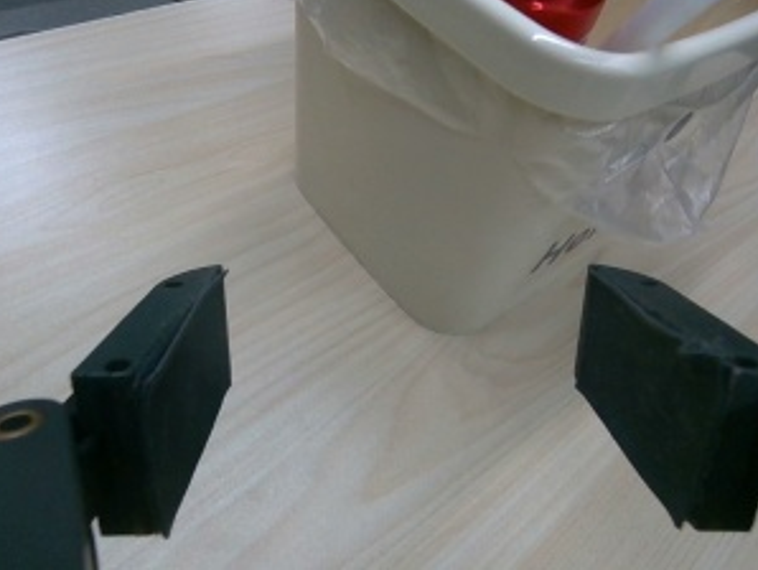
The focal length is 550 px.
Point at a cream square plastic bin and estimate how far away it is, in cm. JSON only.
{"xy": [464, 110], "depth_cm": 17.2}
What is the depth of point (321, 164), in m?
0.266
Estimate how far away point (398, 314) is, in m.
0.263
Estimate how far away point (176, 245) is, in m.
0.269
